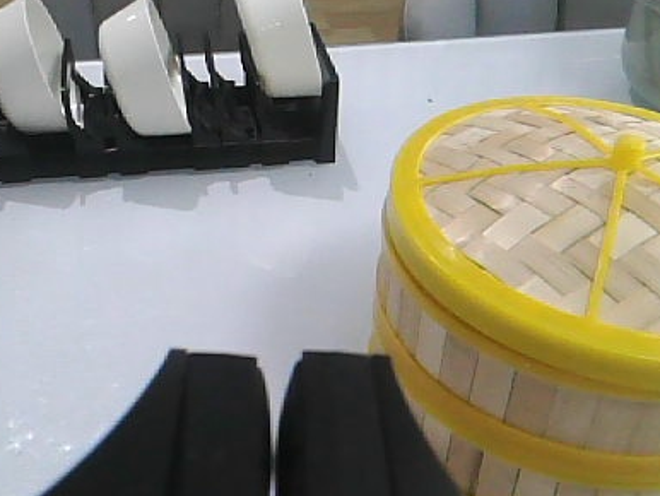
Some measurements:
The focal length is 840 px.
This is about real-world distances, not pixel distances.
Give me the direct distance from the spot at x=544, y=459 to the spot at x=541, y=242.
around 100 mm
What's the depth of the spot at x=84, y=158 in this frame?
around 665 mm
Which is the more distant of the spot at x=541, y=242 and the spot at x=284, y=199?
the spot at x=284, y=199
